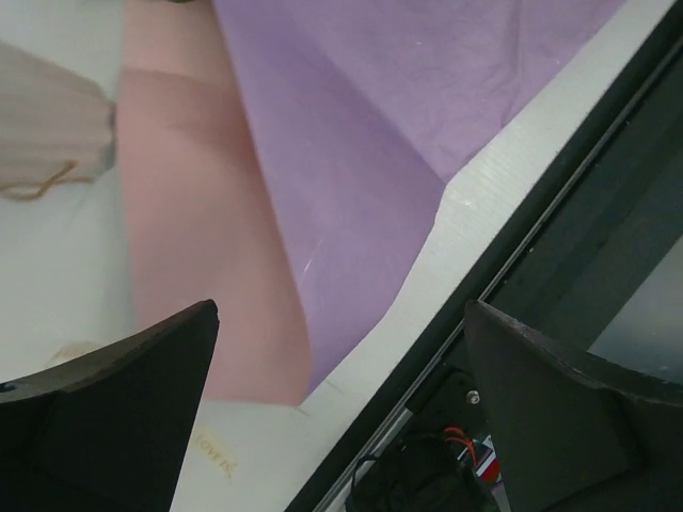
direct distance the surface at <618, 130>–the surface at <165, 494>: 18 inches
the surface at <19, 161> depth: 9 inches
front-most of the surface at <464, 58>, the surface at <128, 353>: the surface at <128, 353>
